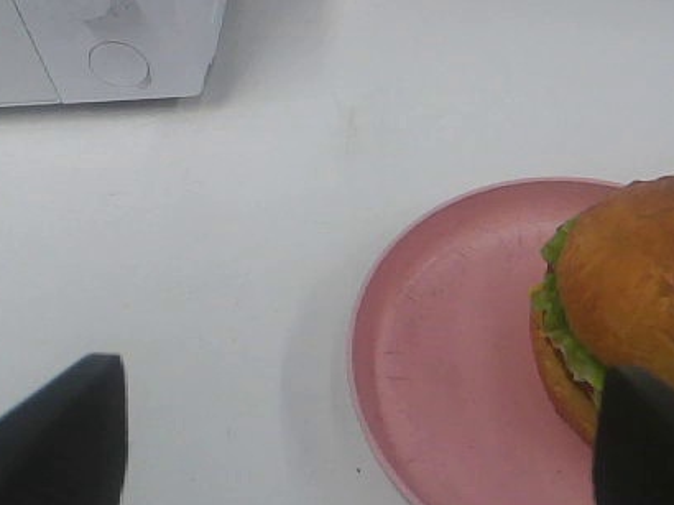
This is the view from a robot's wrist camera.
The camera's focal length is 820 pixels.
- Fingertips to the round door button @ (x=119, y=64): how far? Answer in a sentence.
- The distance from the fingertips to the round door button @ (x=119, y=64) is 434 mm.
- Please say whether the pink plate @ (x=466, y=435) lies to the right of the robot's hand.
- yes
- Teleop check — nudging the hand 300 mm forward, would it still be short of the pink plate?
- no
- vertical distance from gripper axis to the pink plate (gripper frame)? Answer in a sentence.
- The vertical component of the pink plate's offset from the gripper axis, in the wrist image, is 159 mm down.
